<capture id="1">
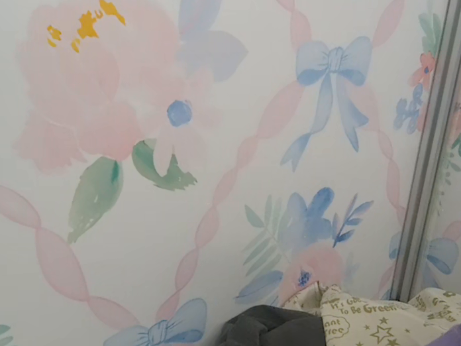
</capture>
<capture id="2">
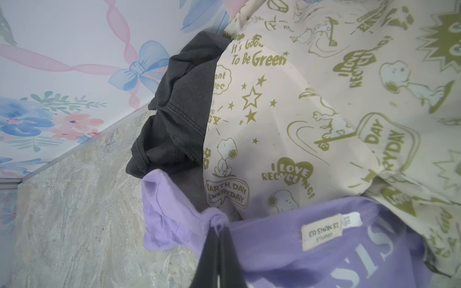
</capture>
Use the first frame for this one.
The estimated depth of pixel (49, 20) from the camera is 16.1 in.
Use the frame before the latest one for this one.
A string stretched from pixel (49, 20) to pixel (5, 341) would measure 11.4 in.
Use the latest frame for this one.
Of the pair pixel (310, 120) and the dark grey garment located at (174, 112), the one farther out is the dark grey garment located at (174, 112).
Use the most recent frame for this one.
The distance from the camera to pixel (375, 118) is 5.2 in.
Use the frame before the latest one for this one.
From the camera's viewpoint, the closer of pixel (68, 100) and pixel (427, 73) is pixel (68, 100).
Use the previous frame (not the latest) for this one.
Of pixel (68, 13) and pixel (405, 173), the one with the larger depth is pixel (405, 173).
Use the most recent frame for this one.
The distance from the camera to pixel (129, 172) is 11.4 in.
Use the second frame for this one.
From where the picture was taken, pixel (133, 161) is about 11.2 in away.
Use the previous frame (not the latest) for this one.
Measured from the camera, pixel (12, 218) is 16.6 in away.
